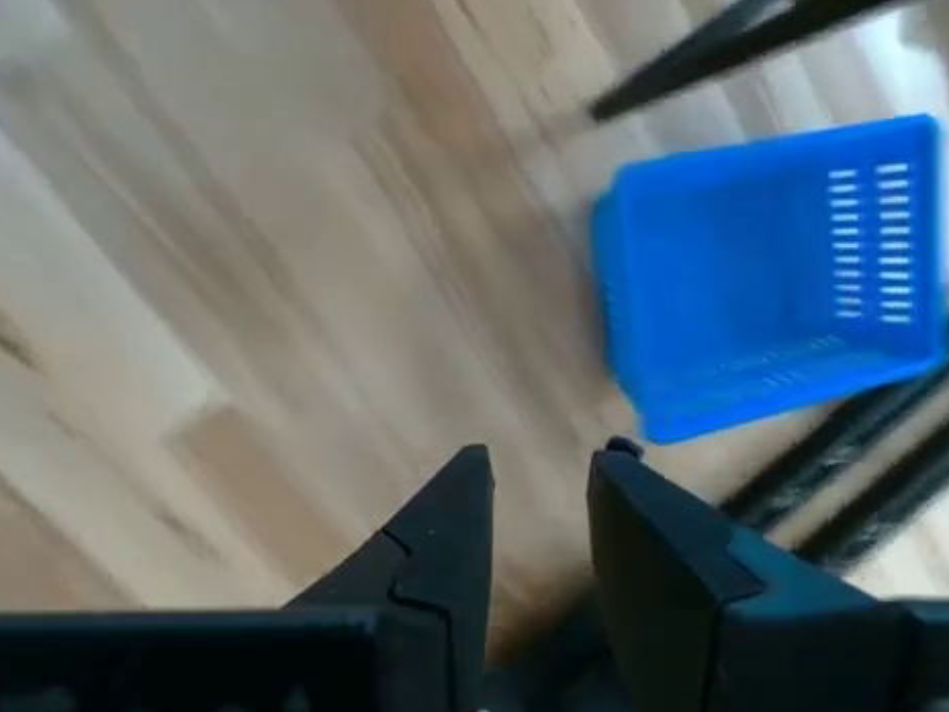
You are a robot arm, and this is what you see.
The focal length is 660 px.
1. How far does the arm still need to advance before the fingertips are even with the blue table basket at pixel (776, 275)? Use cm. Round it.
Roughly 24 centimetres
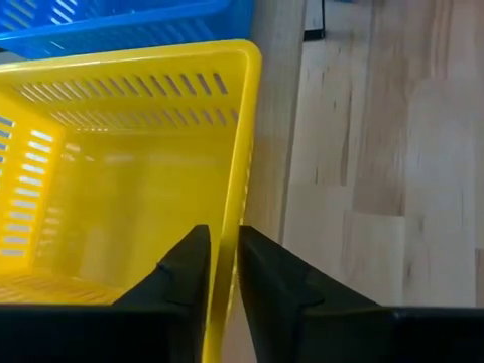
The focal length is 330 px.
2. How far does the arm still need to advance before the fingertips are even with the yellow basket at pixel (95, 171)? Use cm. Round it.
Roughly 9 centimetres
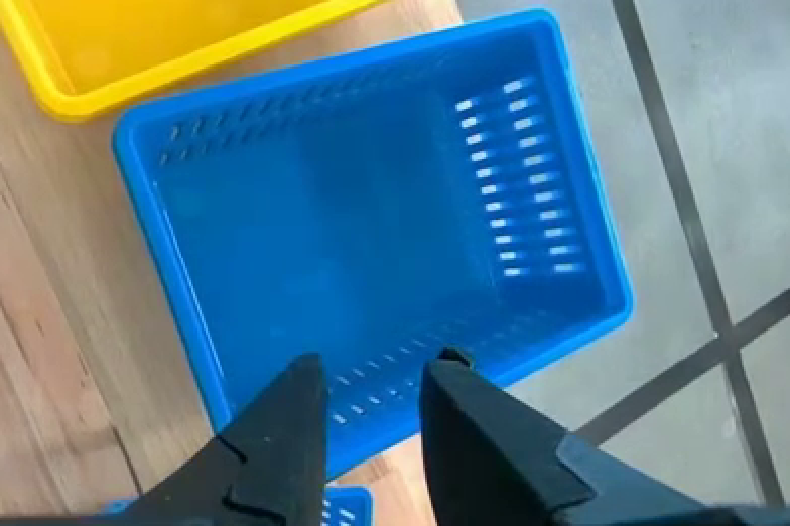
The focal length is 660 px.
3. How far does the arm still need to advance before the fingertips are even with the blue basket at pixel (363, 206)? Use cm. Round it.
Roughly 15 centimetres
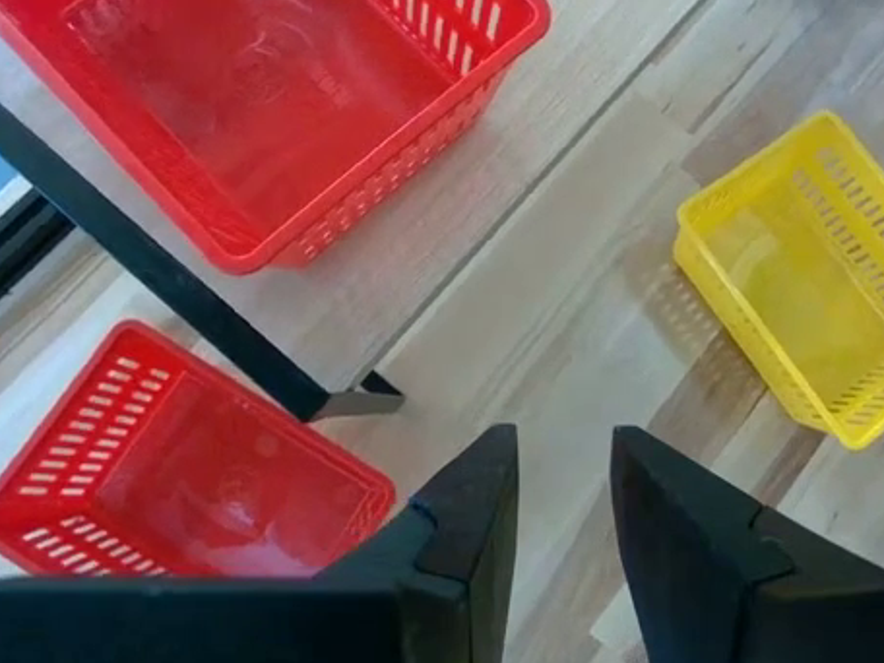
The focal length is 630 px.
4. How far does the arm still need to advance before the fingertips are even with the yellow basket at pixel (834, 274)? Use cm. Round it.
Roughly 29 centimetres
